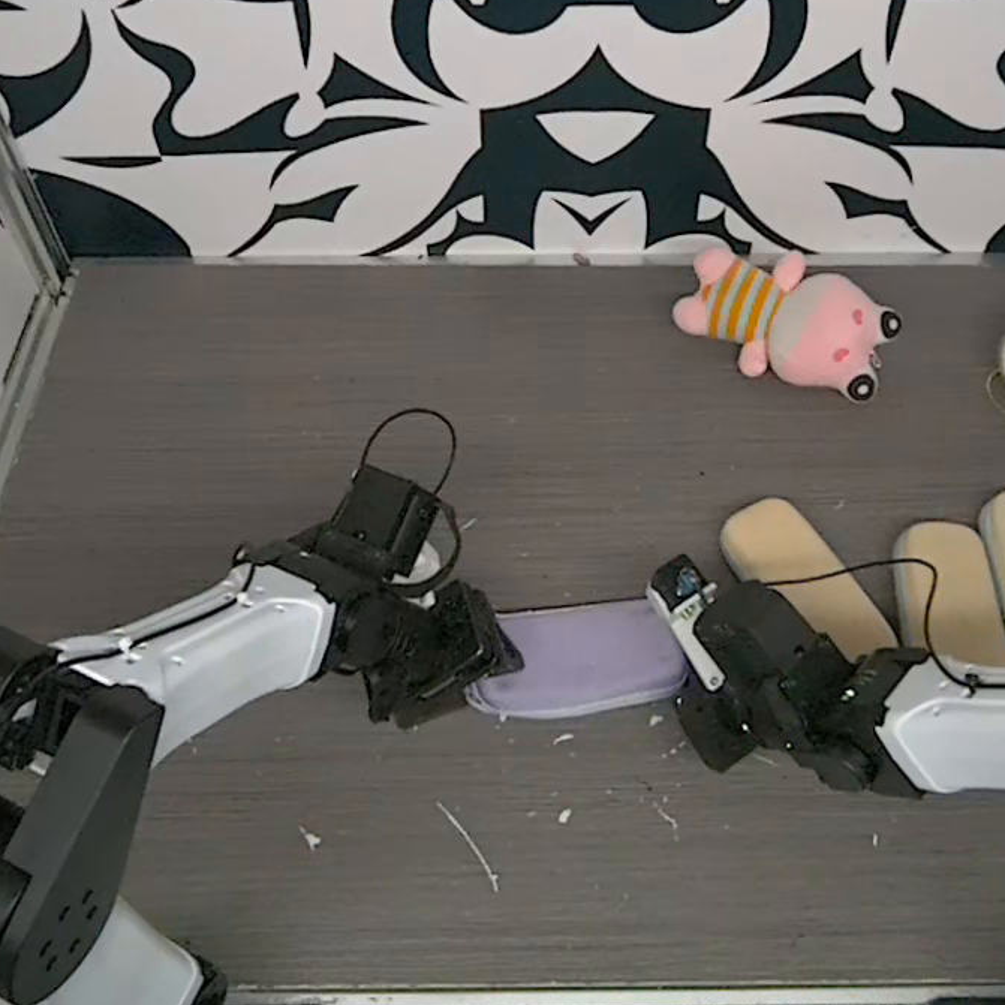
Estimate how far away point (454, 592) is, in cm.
83.3
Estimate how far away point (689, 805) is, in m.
0.87
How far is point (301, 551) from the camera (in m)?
0.70
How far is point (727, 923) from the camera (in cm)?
81.6
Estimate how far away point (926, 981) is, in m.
0.79
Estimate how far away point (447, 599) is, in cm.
83.3
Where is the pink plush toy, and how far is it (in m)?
(823, 330), 1.091 m
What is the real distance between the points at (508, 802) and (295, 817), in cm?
16.0
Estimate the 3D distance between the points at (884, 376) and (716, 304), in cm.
17.7
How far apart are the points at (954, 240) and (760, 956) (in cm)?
78.4
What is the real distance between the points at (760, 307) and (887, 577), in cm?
28.9
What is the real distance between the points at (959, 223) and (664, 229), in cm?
32.4
